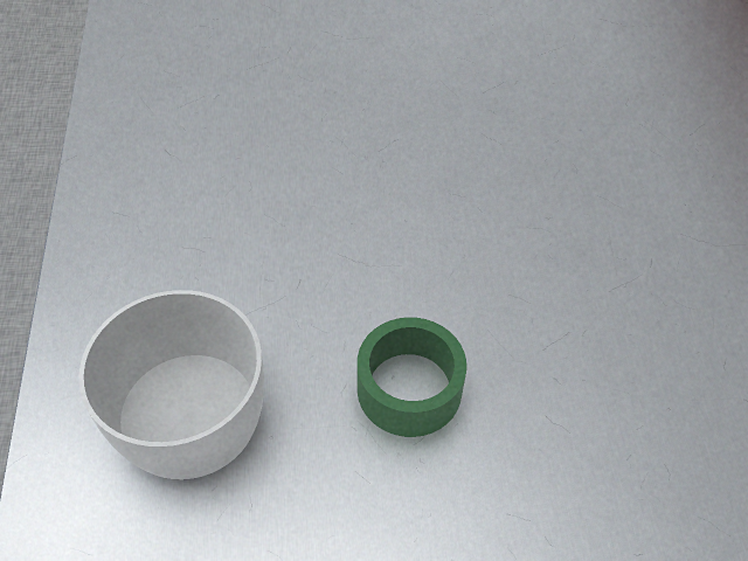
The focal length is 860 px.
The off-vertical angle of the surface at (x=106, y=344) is 2 degrees.
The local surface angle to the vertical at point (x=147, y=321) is 3 degrees.
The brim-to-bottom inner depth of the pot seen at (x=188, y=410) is 87 mm.
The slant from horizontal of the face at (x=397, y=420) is 90 degrees.
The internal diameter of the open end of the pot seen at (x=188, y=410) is 142 mm.
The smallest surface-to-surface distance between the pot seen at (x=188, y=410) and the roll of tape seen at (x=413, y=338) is 82 mm.
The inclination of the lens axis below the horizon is 54 degrees.
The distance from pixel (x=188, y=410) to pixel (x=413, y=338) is 216 mm.
